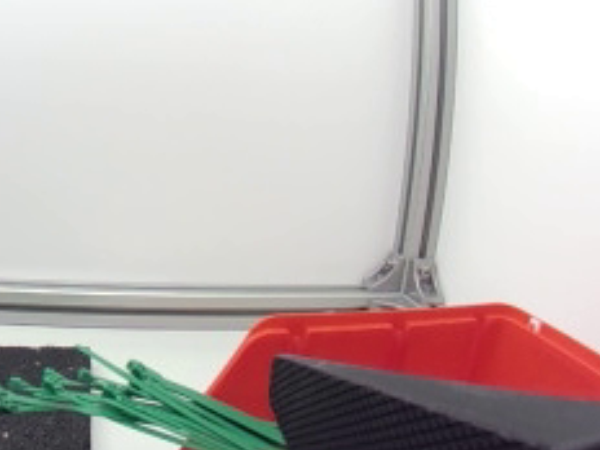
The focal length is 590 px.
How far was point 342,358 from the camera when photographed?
1.158 ft

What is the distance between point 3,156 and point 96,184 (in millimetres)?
104

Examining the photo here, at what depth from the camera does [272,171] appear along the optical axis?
0.653 metres

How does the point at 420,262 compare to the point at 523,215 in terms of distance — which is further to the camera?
the point at 420,262

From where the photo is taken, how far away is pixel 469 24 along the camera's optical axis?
2.038ft

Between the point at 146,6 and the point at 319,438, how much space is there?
1.821 feet

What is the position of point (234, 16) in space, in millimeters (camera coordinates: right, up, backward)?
(-61, 220, -599)

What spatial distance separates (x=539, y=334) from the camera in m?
0.372

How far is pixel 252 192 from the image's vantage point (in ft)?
2.134

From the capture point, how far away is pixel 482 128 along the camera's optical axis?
612 mm

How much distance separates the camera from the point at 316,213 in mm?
682

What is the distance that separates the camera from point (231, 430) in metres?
0.308

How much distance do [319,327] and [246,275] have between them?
1.088 feet

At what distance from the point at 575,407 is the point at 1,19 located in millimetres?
603

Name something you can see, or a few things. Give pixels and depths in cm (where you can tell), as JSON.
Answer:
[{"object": "green cable ties", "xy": [125, 402]}, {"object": "red box", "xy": [433, 329], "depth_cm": 37.6}]

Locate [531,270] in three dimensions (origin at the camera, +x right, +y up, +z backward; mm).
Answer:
(227, -42, -537)

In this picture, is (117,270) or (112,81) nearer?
(112,81)

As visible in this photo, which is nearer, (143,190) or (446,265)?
(143,190)
